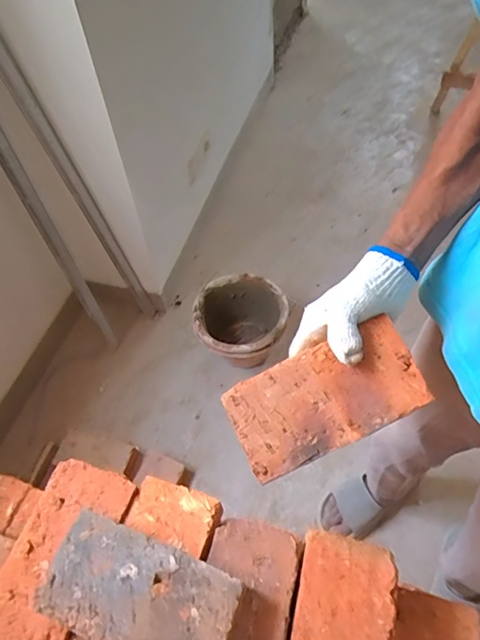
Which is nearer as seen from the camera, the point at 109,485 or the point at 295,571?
the point at 295,571

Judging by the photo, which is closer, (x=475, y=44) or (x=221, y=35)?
(x=221, y=35)

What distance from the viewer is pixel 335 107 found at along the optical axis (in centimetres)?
196.0

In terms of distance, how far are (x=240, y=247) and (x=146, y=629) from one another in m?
1.352

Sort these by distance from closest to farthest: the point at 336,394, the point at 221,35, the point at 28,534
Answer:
the point at 336,394
the point at 28,534
the point at 221,35

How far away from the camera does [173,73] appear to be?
121.4 cm

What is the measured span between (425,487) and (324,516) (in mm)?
246

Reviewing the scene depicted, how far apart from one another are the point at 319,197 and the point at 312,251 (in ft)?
0.803

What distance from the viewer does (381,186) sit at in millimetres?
1647

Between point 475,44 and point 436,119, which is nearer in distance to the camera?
point 475,44

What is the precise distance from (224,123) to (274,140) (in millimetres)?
322

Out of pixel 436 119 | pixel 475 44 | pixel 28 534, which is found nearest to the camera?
pixel 28 534

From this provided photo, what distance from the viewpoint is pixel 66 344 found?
1272mm

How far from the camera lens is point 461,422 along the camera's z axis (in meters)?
0.572

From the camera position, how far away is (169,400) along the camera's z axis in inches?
47.51

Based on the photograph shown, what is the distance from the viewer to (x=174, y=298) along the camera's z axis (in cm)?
140.5

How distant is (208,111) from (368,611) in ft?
4.564

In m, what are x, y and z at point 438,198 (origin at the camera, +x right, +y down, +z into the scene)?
(0.197, -0.120, 0.451)

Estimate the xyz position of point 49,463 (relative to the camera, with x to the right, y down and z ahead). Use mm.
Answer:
(-458, 344, 1093)

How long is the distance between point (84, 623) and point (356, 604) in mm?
263

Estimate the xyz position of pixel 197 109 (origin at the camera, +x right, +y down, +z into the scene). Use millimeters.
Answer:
(-128, -631, 1370)

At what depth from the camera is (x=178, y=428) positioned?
1.171 metres

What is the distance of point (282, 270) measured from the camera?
1.477 m
